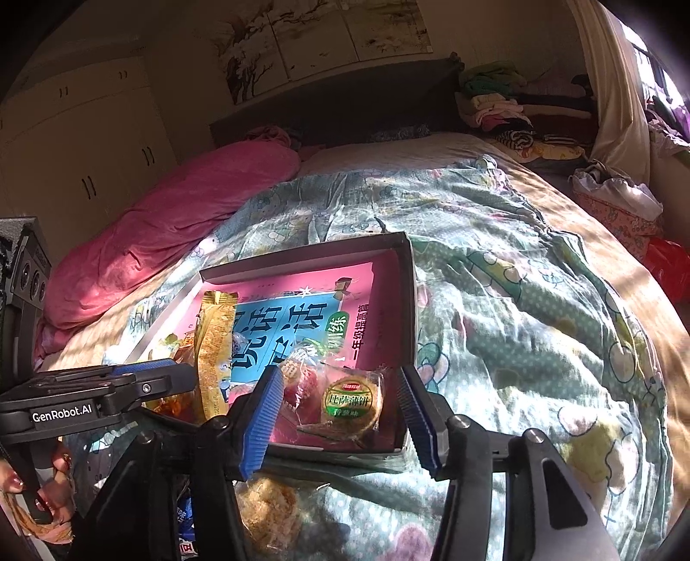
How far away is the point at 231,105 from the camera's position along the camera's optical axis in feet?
5.924

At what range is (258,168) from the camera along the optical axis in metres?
0.849

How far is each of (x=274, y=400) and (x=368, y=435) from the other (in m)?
0.057

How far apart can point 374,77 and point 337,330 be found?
207.8 centimetres

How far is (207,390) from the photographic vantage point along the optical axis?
160 mm

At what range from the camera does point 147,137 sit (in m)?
1.784

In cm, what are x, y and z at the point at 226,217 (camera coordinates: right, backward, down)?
(-37.4, -76.4, -27.0)

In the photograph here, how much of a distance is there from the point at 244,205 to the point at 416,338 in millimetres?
641

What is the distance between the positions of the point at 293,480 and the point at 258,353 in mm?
124

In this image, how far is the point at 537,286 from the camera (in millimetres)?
175

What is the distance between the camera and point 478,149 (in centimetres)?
74.8

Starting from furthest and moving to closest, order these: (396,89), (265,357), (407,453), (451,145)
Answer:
1. (396,89)
2. (451,145)
3. (265,357)
4. (407,453)

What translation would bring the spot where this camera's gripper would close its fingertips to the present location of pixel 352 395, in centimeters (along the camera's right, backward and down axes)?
(0.4, -1.1, 1.6)

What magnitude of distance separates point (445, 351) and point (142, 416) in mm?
277

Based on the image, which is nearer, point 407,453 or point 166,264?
point 407,453

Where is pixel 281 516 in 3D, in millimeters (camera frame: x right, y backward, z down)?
(-34, -108, 119)

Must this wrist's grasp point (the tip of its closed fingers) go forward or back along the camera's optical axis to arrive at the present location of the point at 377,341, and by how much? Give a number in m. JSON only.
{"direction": "forward", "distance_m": 0.071}

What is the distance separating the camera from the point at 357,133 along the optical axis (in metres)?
1.699

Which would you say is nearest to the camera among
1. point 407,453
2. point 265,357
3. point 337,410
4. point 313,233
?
point 407,453

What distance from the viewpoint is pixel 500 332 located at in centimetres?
16.4

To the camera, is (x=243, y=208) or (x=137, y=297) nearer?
(x=137, y=297)

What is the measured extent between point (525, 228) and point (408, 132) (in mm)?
1476

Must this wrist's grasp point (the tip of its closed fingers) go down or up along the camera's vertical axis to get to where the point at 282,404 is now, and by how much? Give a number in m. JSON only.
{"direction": "down", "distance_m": 0.027}

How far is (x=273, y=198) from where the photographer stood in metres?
0.635

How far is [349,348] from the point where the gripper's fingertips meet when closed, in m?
0.075

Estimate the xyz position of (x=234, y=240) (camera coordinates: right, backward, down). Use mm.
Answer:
(-230, -520, -130)

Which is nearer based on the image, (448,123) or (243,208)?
(243,208)
